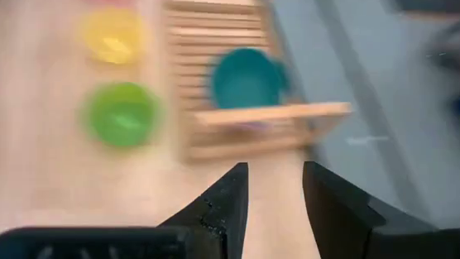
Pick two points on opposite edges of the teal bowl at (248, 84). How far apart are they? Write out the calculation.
True size ~ 13.8 cm
Edge pixels: (210, 79), (283, 76)
Apparent size = sqrt((283 - 210)**2 + (79 - 76)**2) = 73 px
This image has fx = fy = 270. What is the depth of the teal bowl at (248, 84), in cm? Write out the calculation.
Depth = focal length * true size / apparent size = 270 * 13.8 / 73 = 51.0 cm
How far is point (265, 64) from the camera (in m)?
0.510
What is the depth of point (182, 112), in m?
0.517
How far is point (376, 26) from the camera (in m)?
2.268
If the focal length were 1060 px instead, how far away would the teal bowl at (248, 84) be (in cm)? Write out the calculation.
Depth = focal length * true size / apparent size = 1060 * 13.8 / 73 = 200.4 cm
